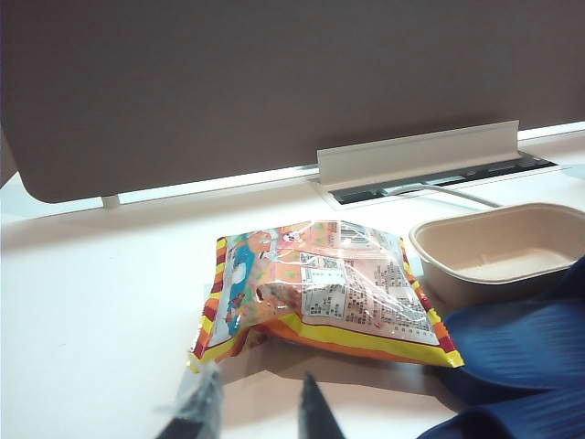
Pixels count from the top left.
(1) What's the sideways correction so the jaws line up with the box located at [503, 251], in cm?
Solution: right: 21.6
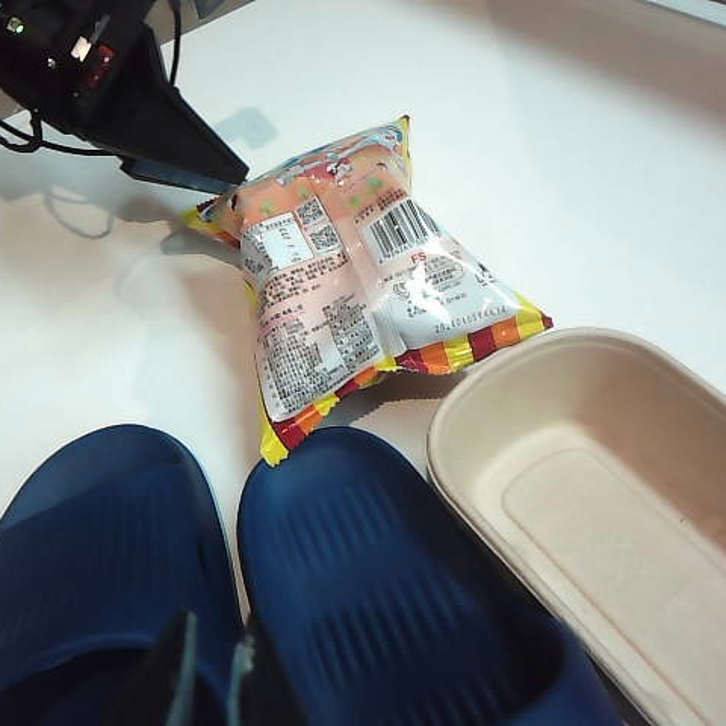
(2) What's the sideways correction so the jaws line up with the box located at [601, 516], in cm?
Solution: right: 14.3
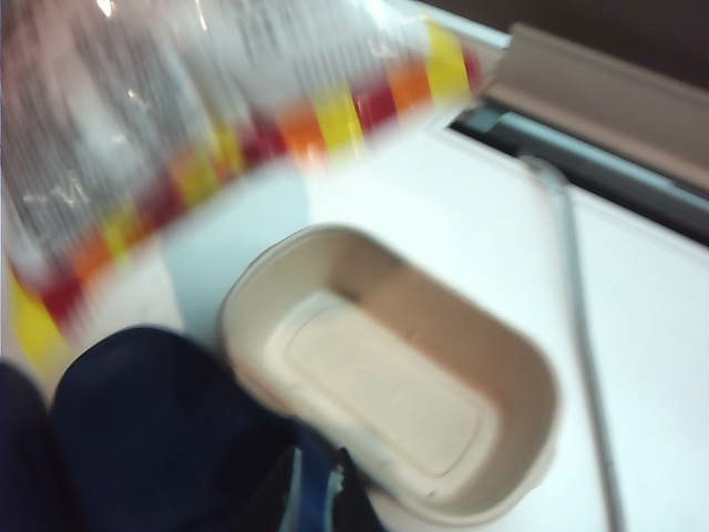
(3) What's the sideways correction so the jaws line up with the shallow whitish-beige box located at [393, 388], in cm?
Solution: right: 2.5
